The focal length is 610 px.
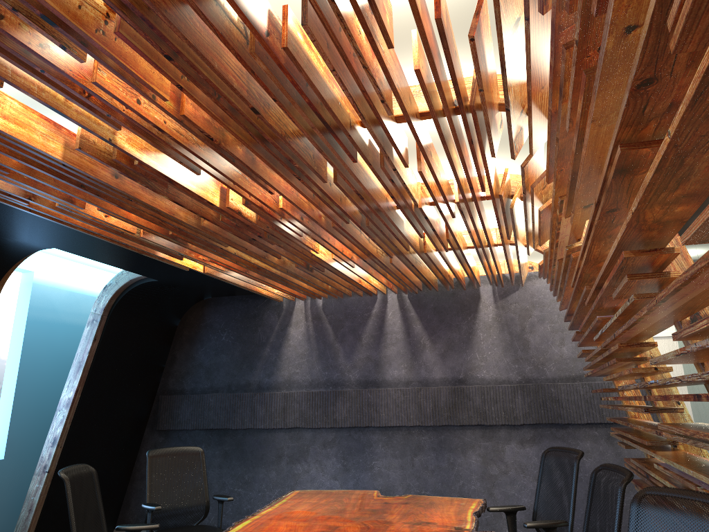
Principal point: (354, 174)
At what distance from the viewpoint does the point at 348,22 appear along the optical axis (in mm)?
2347

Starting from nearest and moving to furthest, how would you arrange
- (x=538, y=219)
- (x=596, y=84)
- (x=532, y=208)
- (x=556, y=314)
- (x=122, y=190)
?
(x=596, y=84) → (x=122, y=190) → (x=532, y=208) → (x=538, y=219) → (x=556, y=314)

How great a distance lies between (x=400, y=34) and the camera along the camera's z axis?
11.5 ft

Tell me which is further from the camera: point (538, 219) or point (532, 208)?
point (538, 219)

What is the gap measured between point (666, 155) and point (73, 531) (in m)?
3.94

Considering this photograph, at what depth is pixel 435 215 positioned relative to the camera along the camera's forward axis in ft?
17.2

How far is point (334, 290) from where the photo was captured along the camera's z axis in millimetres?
7908

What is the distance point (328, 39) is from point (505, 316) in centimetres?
596

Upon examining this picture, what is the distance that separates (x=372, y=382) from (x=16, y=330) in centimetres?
459

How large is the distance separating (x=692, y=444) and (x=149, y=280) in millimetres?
6275

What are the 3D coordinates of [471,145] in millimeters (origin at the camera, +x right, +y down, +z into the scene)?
(663, -168, 3429)

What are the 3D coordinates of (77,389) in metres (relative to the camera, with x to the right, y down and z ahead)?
(-3.25, 2.52, 7.14)

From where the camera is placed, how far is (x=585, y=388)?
7.12 meters

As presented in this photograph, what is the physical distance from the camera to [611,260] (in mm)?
2751

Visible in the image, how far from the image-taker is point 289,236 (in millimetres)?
5248

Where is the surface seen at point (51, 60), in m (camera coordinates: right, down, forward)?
(-1.25, -0.47, 2.51)

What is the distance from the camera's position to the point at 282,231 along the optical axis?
5.12m

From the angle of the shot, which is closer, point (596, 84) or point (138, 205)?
point (596, 84)

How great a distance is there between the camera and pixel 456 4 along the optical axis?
327cm

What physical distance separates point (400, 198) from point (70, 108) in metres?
2.33

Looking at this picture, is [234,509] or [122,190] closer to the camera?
[122,190]

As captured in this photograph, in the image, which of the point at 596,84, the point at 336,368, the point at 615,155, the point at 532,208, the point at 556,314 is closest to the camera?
the point at 596,84

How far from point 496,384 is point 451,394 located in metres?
0.57
